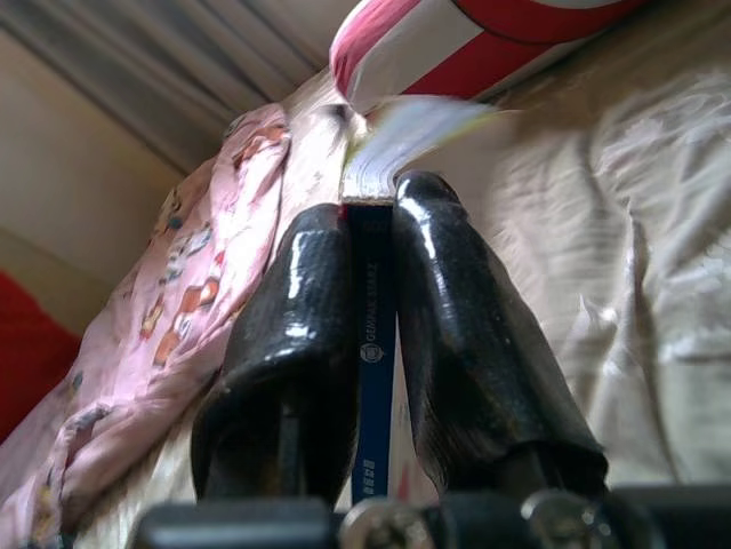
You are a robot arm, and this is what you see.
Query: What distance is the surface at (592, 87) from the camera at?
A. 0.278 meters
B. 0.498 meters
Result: B
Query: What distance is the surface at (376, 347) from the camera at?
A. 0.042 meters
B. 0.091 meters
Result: B
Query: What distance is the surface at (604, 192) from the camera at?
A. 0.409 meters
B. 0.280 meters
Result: A
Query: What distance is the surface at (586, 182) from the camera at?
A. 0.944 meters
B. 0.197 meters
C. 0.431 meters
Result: C
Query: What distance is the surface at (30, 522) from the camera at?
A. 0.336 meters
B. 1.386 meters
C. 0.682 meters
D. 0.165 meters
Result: C
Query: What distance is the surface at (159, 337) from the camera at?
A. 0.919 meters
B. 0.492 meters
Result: A
